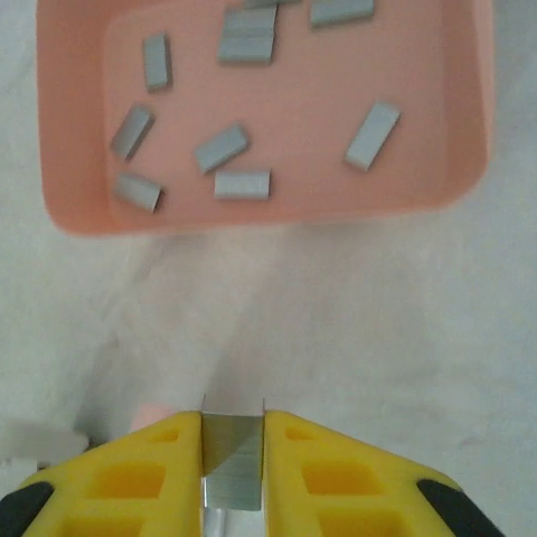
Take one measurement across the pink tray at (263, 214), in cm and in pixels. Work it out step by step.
True size ≈ 18.4 cm
Edges: (38, 117), (491, 117)
Size in the image = 491 - 38 = 453 px
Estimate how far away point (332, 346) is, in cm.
20.2
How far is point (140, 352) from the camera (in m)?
0.234
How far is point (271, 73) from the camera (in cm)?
20.6
